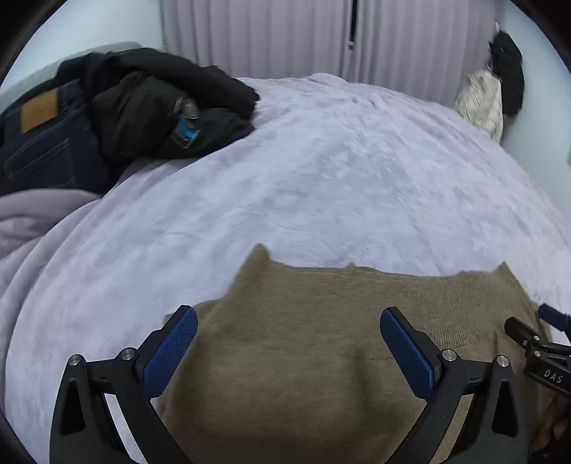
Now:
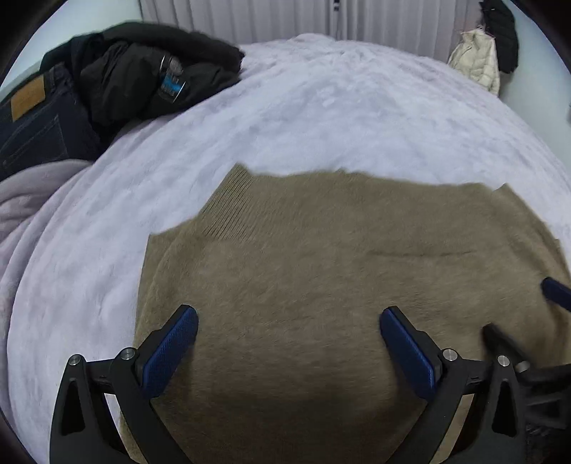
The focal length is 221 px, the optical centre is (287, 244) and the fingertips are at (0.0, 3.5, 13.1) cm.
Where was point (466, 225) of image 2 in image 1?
[461, 318]
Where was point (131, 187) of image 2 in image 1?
[141, 246]
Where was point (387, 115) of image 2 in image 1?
[397, 190]
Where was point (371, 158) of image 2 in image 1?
[380, 247]
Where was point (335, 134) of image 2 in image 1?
[348, 215]
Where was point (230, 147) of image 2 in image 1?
[244, 221]
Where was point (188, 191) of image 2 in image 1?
[201, 267]
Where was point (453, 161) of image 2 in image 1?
[455, 243]
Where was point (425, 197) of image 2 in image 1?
[427, 295]
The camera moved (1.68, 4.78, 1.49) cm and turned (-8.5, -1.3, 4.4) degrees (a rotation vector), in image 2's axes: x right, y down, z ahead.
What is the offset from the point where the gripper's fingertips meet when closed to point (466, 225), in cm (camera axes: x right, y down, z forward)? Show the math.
In image 1: (461, 318)
Lens distortion: too large to triangulate
Estimated depth ≈ 14.1 cm
Right of the camera ≈ 15.1 cm
Down from the camera ≈ -1.6 cm
Offset = (right, down, depth) − fingertips = (15.1, -1.6, 14.1) − (0.0, 3.5, 13.1) = (15.1, -5.1, 1.0) cm
Between the fingers? no
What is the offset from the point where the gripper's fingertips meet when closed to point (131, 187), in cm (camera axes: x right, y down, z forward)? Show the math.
In image 1: (141, 246)
Lens distortion: too large to triangulate
Estimated depth ≈ 20.2 cm
Right of the camera ≈ -17.9 cm
Down from the camera ≈ -6.6 cm
Offset = (right, down, depth) − fingertips = (-17.9, -6.6, 20.2) − (0.0, 3.5, 13.1) = (-17.9, -10.1, 7.1) cm
Between the fingers? no
